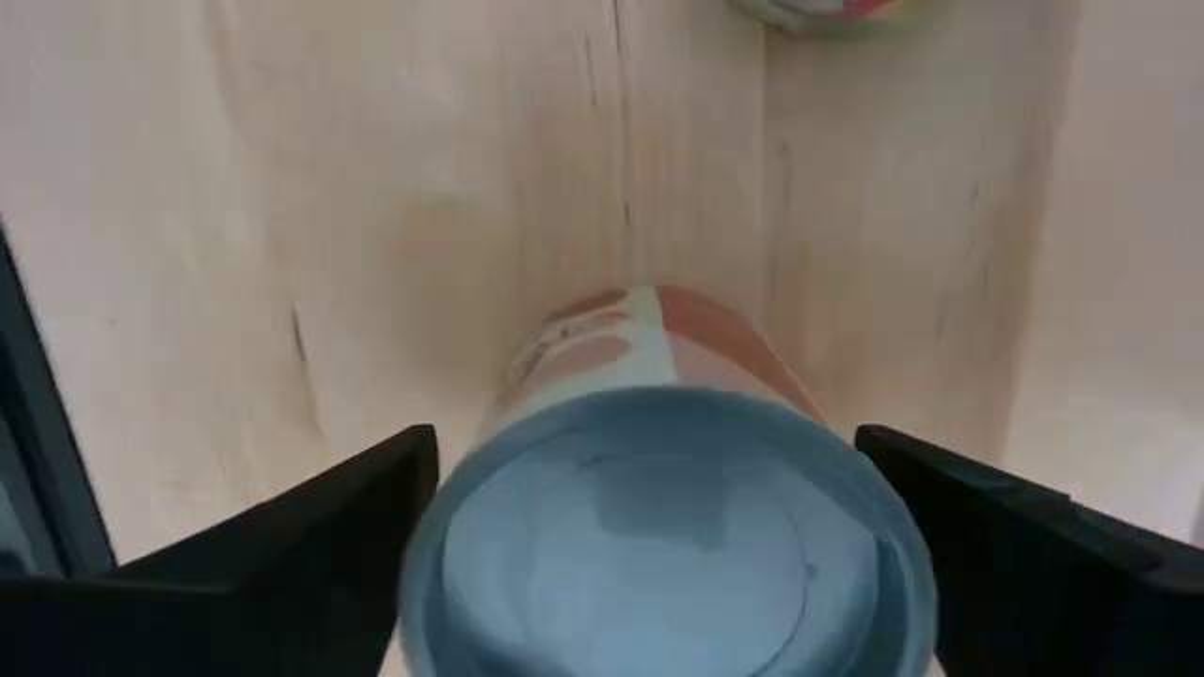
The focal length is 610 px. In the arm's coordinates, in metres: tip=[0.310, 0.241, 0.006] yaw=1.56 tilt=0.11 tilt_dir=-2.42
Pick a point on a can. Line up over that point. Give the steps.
Can: at (666, 536)
Going straight down, the gripper lands at: (656, 446)
Offset right in the picture ≈ 0.000 m
Offset up in the picture ≈ 0.007 m (as if seen from straight overhead; perspective puts the point's pixel below the landing spot)
Picture right, in the arm's axes = (cos(yaw), sin(yaw)) = (cos(1.56), sin(1.56)) = (0.011, 1.000)
Picture up, in the arm's axes = (-sin(yaw), cos(yaw)) = (-1.000, 0.011)
Move = offset right * picture right + offset up * picture up = 0.000 * (0.011, 1.000) + 0.007 * (-1.000, 0.011) = (-0.007, 0.000) m
Target = tip + move = (0.310, 0.241) + (-0.007, 0.000) = (0.303, 0.241) m
Distance to move = sqrt((-0.007)^2 + 0.000^2) = 0.007 m
Lined up before moving (within 0.02 m)? 0.007 < 0.02, so yes
